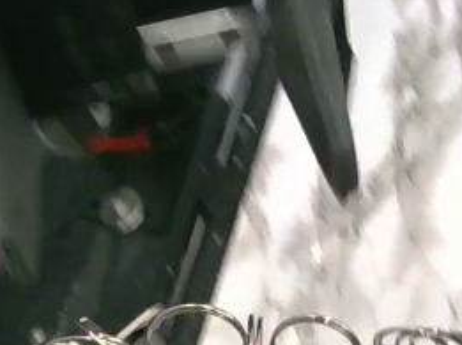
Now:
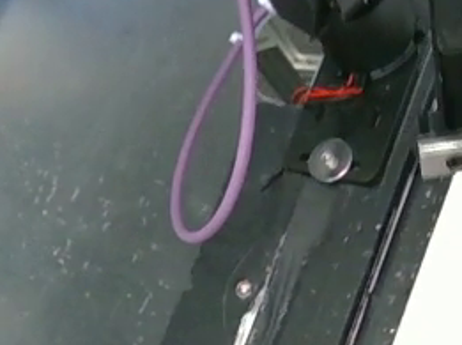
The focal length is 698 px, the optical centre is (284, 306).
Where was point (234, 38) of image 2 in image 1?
hidden
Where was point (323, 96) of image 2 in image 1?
[115, 148]
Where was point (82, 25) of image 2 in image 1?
out of view
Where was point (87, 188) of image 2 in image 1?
out of view
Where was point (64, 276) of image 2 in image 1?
out of view
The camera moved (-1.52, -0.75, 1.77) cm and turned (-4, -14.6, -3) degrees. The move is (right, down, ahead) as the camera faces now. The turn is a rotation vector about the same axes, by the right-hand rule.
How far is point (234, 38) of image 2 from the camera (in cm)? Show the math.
Match in image 1: hidden, so can't triangulate
Depth by eye ≈ 52.3 cm
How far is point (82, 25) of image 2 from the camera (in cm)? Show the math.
Match in image 1: out of view, so can't triangulate
Depth by eye ≈ 61.4 cm
